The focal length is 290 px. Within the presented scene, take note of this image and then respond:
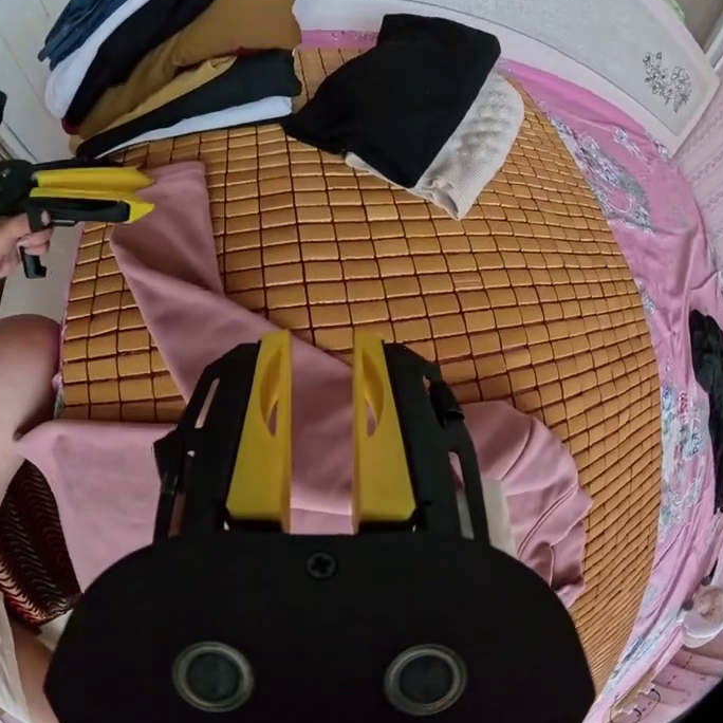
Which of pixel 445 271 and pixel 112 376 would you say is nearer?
pixel 112 376

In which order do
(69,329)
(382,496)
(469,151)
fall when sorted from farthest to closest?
(469,151) → (69,329) → (382,496)

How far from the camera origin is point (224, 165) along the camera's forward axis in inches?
11.30

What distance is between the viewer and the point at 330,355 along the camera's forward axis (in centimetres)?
27.5

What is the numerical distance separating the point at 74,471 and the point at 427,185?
0.517 metres

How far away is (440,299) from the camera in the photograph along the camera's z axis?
308 mm

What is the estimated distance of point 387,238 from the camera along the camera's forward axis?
31.1 centimetres

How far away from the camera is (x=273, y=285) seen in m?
0.278

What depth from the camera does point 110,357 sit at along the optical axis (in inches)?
9.16

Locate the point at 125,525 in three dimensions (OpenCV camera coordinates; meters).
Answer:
(-0.230, 0.175, 0.212)

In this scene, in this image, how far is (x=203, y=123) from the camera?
0.269 m

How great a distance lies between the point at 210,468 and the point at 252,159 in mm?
375

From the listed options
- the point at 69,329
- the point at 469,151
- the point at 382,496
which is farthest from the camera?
the point at 469,151

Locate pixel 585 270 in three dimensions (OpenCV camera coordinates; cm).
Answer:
(34.6, -12.7, 36.8)

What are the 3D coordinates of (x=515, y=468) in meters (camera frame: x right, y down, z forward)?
(0.156, 0.109, 0.271)

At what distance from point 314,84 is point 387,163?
239mm

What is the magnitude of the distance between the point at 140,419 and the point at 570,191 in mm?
705

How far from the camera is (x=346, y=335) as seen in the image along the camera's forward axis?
0.283 m

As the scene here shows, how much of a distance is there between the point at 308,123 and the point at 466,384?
369 millimetres

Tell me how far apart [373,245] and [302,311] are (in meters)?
0.109

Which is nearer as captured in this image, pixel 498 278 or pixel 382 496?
pixel 382 496

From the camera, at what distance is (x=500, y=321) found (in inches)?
12.53

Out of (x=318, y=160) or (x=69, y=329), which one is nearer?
(x=69, y=329)
